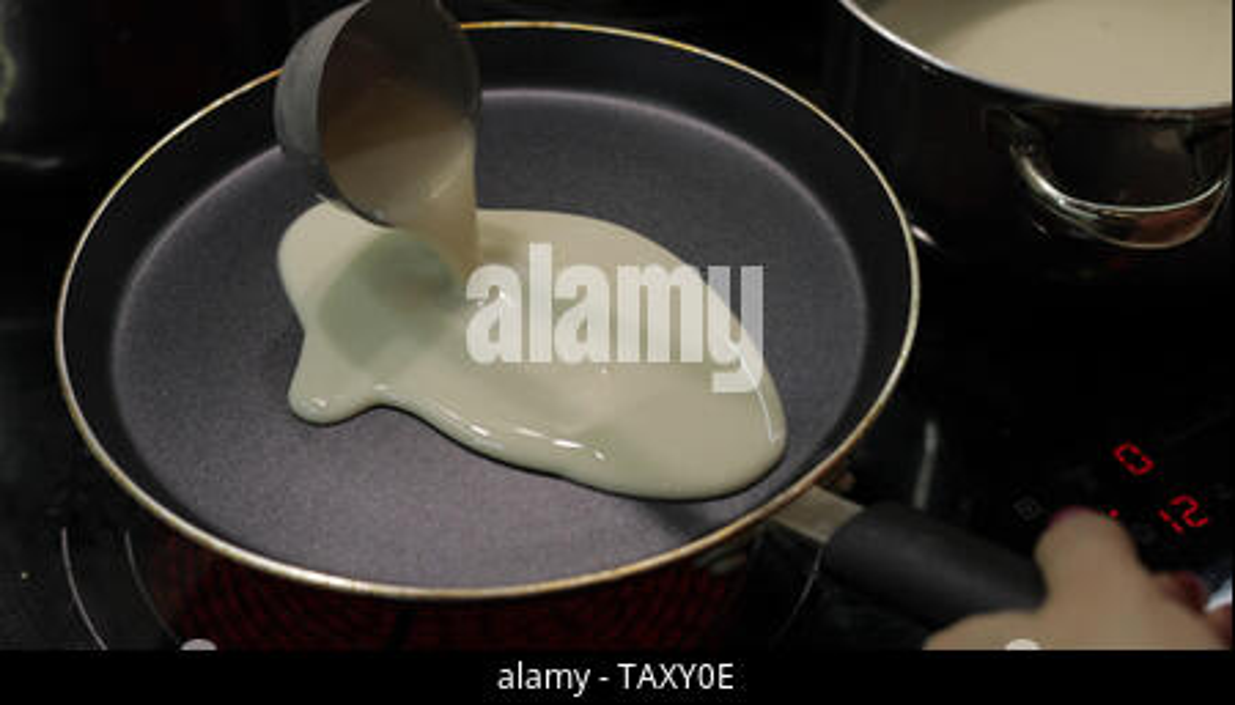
how far between the frying pan at pixel (x=413, y=484) and the pan rim at pixel (x=509, y=588)
Answer:
Close to 0.070 m.
how far between the point at (x=665, y=478) and the point at (x=1167, y=511)
Answer:
Close to 0.153 m.
how far between the point at (x=445, y=519) and the point at (x=1151, y=215)
Answer:
Close to 0.226 m.
how far away is the pan rim at pixel (x=509, y=588) from the camera in this shot
Answer:
Its depth is about 0.516 m.
Depth reading at the point at (x=445, y=519)?
Answer:
0.565 m or so.
Estimate the distance from the camera to the frying pan at pixel (x=413, y=484).
Answer:
I'd estimate 0.572 m.
